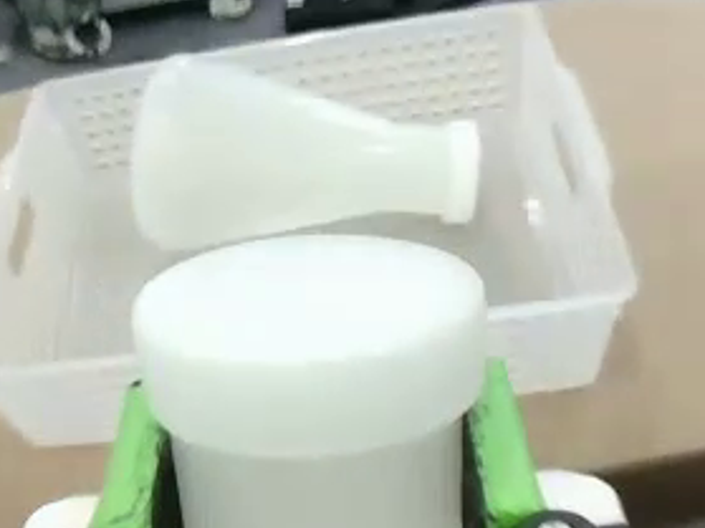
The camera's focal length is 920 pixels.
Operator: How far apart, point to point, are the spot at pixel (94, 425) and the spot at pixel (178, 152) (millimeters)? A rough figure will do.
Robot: 134mm
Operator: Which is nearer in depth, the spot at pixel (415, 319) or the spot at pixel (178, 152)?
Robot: the spot at pixel (415, 319)
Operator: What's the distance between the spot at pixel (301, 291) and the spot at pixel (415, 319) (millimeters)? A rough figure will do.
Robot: 19mm
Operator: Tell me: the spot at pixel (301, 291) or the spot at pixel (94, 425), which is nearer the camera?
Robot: the spot at pixel (301, 291)
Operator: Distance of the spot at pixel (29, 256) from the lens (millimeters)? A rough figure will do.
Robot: 446mm
